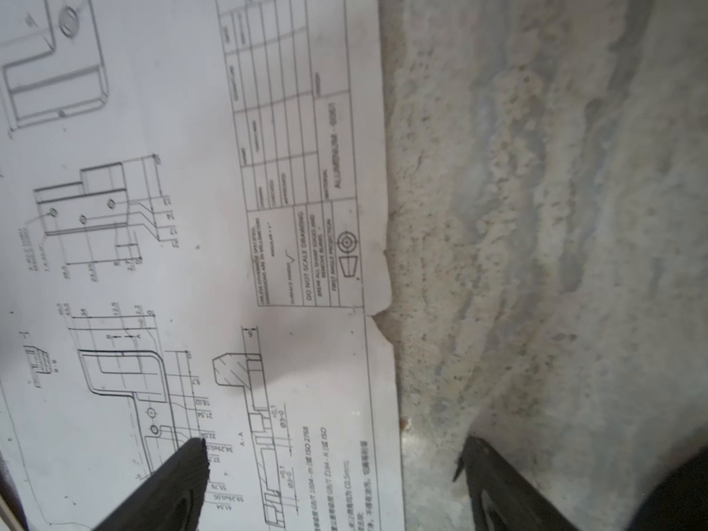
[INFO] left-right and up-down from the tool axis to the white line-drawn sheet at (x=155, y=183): 0.064m left, 0.069m up
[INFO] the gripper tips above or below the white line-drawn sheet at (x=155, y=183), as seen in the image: below
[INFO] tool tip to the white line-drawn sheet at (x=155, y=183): 0.108m
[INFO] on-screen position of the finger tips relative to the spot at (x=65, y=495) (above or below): above
